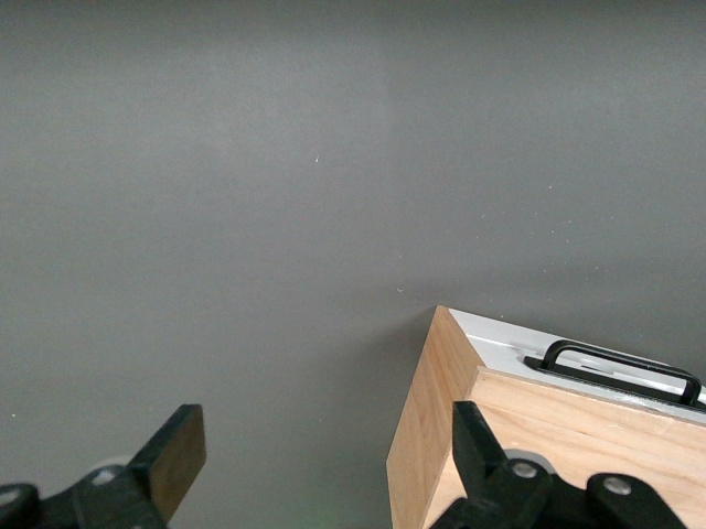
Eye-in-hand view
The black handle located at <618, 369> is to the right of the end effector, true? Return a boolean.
true
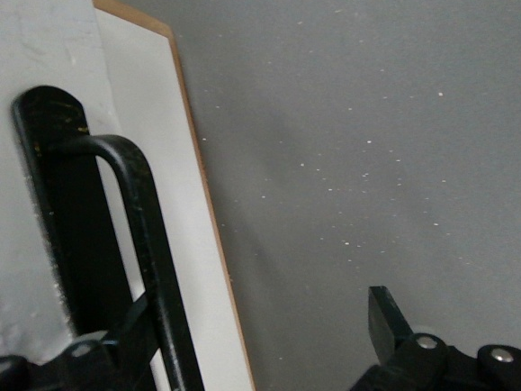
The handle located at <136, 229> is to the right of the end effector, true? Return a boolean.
false
